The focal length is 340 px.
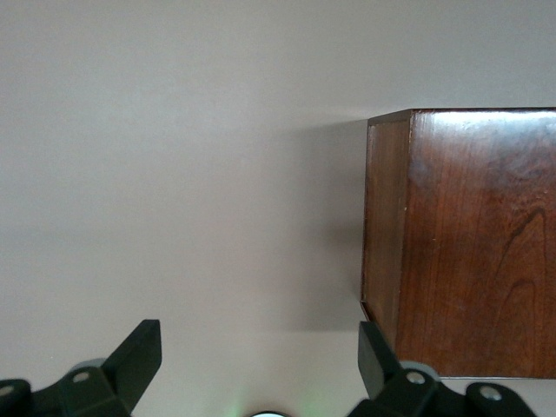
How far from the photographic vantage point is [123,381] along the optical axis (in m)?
0.12

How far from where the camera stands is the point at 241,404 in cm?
70.6

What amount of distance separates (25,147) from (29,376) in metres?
0.48

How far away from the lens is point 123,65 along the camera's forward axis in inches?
22.52

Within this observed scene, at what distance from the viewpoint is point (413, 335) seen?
435mm

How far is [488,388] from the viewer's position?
0.10 m

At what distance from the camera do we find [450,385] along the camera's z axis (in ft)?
2.22

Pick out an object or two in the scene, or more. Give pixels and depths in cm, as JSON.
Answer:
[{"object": "box", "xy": [469, 242], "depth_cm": 40.6}]

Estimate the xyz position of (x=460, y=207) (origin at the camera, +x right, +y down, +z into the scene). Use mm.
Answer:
(213, -6, 397)

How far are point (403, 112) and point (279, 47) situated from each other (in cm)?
27.0

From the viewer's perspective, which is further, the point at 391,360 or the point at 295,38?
the point at 295,38

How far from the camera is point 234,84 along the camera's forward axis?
1.887 ft

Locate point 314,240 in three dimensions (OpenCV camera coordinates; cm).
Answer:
(6.2, 5.2, 62.9)

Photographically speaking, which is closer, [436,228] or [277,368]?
[436,228]

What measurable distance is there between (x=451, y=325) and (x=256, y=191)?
1.209ft

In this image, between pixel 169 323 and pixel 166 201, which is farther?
pixel 169 323

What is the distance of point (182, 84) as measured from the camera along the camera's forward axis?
22.71 inches

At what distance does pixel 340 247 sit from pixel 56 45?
60.7 cm
